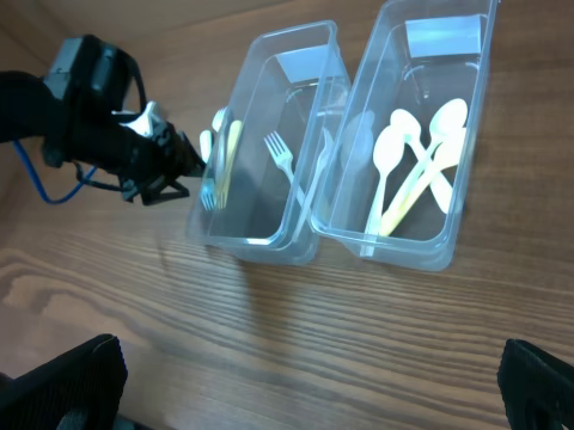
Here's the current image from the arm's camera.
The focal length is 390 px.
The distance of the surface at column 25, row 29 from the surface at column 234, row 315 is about 90.7 centimetres.
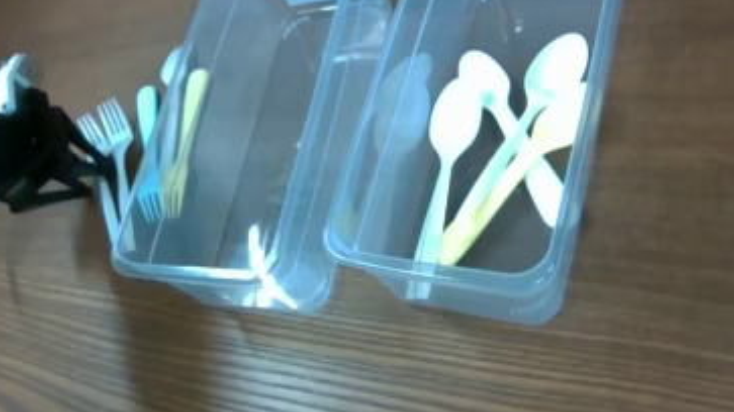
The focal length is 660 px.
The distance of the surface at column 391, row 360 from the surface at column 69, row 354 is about 28.4 centimetres.
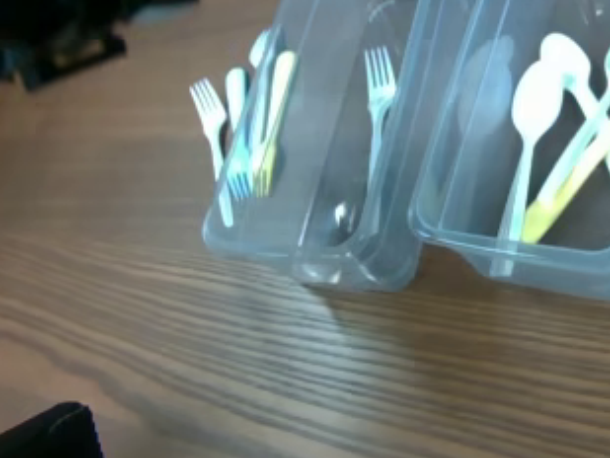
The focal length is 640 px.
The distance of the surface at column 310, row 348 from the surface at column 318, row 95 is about 22.3 centimetres.
